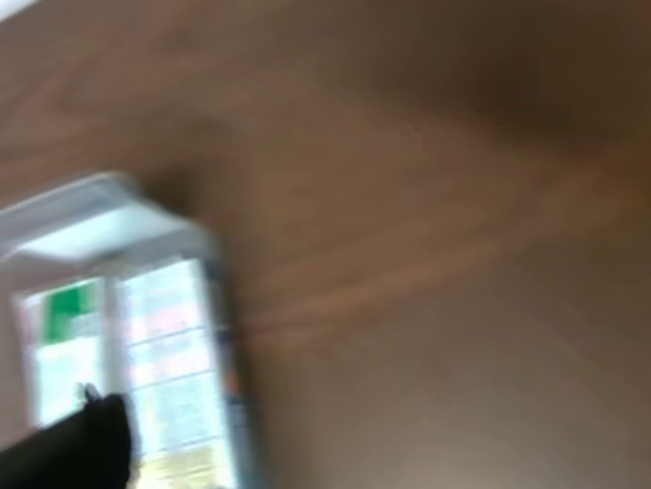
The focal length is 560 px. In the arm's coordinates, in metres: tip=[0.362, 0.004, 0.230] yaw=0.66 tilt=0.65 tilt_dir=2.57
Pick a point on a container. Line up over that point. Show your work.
Container: pixel (113, 287)
Spot straight below the gripper: (499, 371)
Gap right in the image ≈ -0.231 m
Gap up in the image ≈ 0.049 m
Image right, in the arm's axes = (cos(yaw), sin(yaw)) = (cos(0.66), sin(0.66)) = (0.790, 0.613)
Image up, in the arm's axes = (-sin(yaw), cos(yaw)) = (-0.613, 0.790)
Move = gap right × image right + gap up × image up = -0.231 × (0.790, 0.613) + 0.049 × (-0.613, 0.790) = (-0.213, -0.103) m
Goal = tip + move = (0.362, 0.004) + (-0.213, -0.103) = (0.149, -0.099) m
Distance to move = √((-0.213)² + (-0.103)²) = 0.237 m
Already lined up (within 0.02 m)? 0.237 ≥ 0.02, so no
